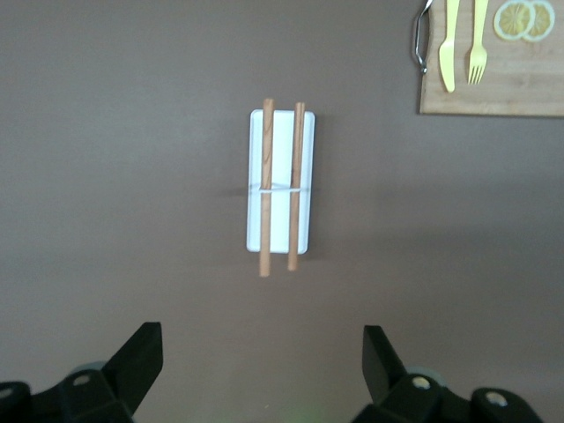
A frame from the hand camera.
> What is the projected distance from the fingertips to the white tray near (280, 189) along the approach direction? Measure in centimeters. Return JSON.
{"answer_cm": 31.8}
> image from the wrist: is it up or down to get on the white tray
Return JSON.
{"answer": "up"}
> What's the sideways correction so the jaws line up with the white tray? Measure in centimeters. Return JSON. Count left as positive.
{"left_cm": -0.4}
